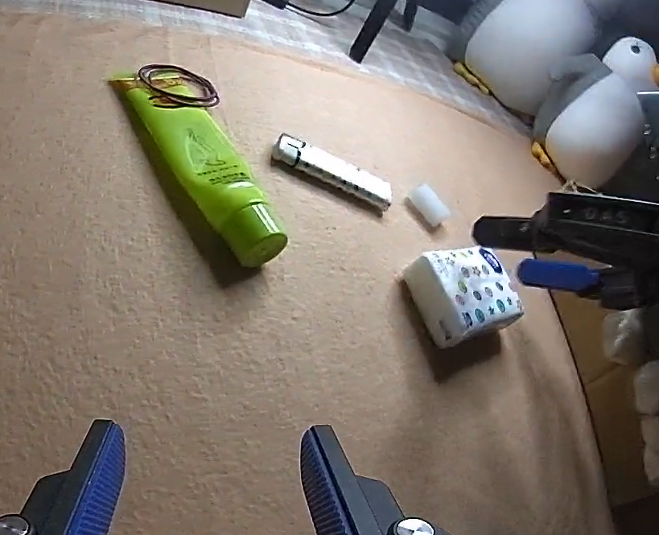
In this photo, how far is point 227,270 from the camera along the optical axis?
241 mm

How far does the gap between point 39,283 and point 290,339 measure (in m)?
0.12

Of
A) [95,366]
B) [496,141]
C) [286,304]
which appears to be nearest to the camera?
[95,366]

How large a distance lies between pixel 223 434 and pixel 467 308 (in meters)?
0.15

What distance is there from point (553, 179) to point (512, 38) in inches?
6.86

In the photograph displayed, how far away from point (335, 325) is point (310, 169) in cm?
10.4

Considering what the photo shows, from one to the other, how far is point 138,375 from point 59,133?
0.14 meters

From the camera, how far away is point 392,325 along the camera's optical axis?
0.28 meters

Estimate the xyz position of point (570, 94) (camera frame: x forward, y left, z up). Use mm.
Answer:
(510, -291, 200)

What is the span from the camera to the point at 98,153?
0.24m

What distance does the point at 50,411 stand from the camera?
16.2 cm

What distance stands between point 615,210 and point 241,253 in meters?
0.18

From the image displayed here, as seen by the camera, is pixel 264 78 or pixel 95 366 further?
pixel 264 78

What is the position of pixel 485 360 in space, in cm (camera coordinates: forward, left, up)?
(30.6, -10.3, -5.7)

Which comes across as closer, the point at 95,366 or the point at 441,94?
the point at 95,366

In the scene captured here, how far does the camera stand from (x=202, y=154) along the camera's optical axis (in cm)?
25.9

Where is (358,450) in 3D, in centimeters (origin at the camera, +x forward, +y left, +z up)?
(22.4, -1.6, -8.6)

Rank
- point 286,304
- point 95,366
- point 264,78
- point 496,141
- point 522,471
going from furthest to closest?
point 496,141, point 264,78, point 522,471, point 286,304, point 95,366

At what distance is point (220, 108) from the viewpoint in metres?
0.31

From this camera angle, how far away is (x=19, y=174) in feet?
0.69

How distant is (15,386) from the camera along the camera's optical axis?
0.522 ft

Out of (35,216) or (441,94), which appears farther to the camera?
(441,94)

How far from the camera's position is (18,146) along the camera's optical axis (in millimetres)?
217
